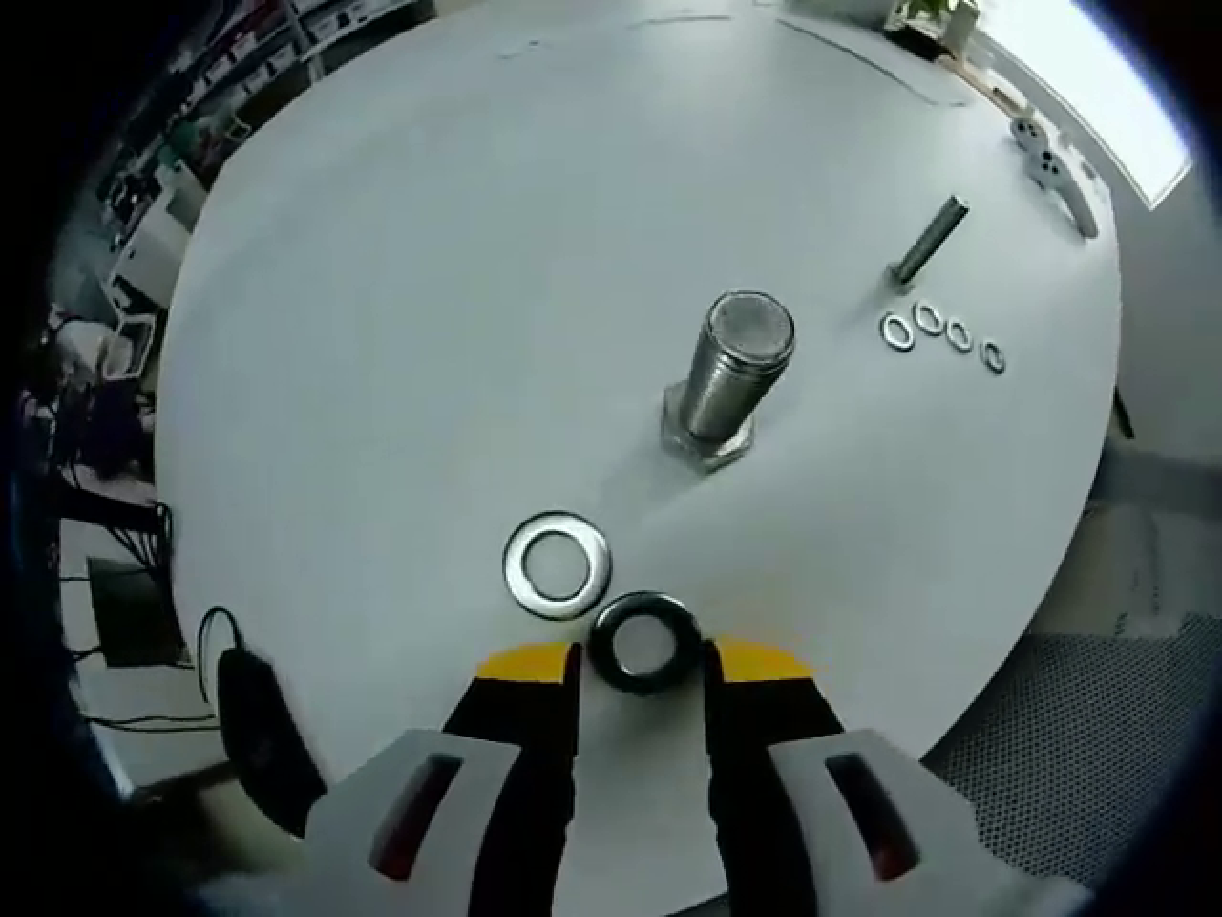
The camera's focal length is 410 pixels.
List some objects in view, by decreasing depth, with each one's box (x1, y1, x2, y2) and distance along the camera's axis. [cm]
silver flat washer: [913, 300, 947, 336]; 14.6 cm
small metal washer: [945, 319, 974, 353]; 14.5 cm
small metal washer: [880, 311, 915, 352]; 14.4 cm
silver flat washer: [502, 512, 611, 621]; 13.0 cm
large silver bolt: [890, 195, 970, 288]; 10.8 cm
large silver bolt: [663, 290, 794, 472]; 7.3 cm

